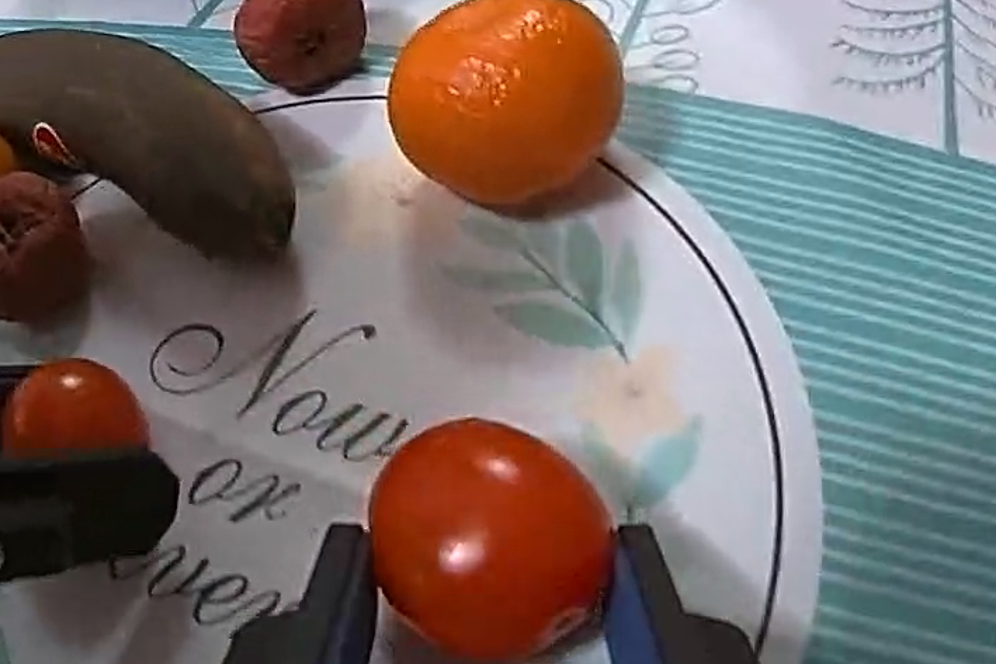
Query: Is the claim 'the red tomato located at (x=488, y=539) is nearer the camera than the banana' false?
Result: No.
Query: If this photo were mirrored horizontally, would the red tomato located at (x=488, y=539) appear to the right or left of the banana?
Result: Left.
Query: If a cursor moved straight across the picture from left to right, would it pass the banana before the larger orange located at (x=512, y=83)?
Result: Yes.
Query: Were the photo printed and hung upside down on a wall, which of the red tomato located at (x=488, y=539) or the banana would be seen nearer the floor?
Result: The banana.
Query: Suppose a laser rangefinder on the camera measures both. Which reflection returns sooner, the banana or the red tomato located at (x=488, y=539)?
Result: The red tomato.
